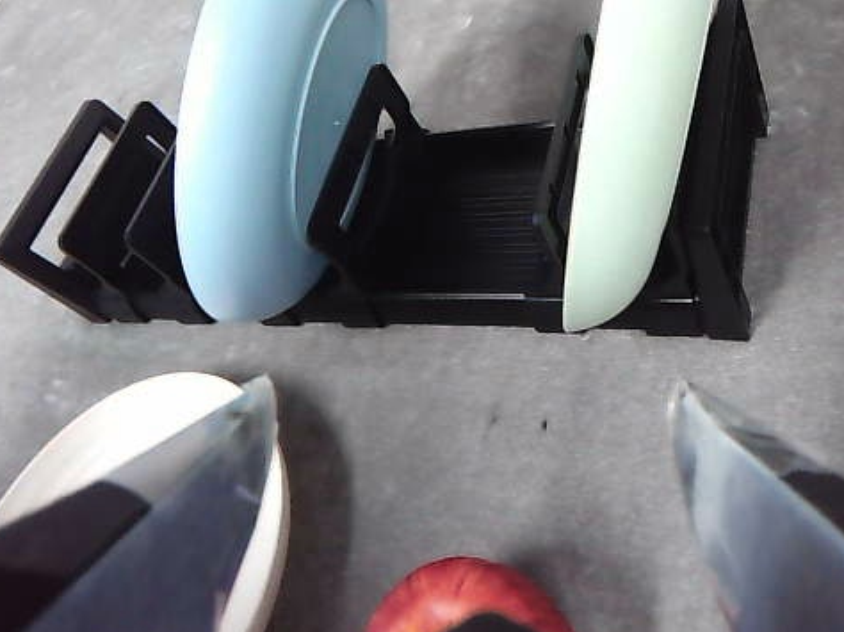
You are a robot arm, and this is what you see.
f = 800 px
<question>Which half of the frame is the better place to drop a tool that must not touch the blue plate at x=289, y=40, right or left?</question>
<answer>right</answer>
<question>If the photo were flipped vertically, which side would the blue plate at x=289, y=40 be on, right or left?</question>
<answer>left</answer>
